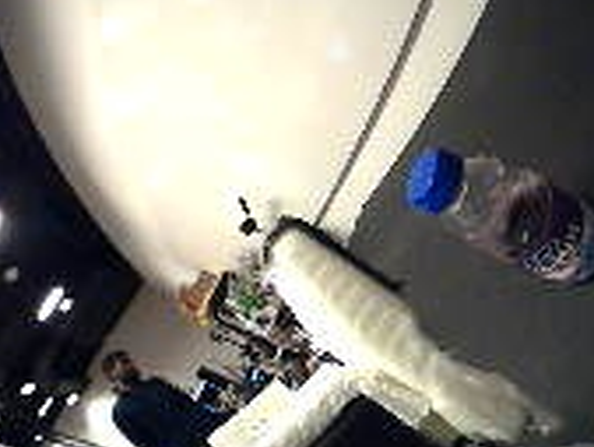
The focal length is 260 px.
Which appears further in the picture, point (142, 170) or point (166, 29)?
point (142, 170)

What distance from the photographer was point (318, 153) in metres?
1.080

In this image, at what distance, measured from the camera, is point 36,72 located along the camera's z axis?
4.301 ft

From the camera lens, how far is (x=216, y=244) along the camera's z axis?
7.443 ft

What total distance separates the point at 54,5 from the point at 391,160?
188.5 centimetres

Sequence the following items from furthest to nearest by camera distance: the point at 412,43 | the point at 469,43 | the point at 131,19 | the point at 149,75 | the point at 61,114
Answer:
1. the point at 61,114
2. the point at 149,75
3. the point at 131,19
4. the point at 412,43
5. the point at 469,43

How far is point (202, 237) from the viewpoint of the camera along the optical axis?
227.7 cm

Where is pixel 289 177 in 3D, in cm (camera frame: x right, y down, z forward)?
(-3.1, -21.1, 127.0)

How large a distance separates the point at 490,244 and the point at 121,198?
294.2 cm

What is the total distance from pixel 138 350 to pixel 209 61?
20.141ft

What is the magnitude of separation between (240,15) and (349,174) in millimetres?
745

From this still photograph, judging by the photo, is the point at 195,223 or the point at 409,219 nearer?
the point at 409,219

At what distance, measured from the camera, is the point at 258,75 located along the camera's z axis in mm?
862

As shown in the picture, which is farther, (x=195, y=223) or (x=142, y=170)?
(x=195, y=223)

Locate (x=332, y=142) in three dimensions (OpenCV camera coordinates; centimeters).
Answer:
(13.9, -30.4, 101.3)

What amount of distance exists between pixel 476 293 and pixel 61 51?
2109 millimetres

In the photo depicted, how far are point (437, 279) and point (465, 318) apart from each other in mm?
117

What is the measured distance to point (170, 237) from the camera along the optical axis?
2621mm

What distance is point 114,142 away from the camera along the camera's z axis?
1.613 metres

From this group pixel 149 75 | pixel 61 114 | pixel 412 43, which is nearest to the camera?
pixel 412 43

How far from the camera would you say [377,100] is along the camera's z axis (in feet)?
2.635

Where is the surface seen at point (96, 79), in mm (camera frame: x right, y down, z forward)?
(-1152, -767, 1149)

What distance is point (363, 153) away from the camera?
1.007 m
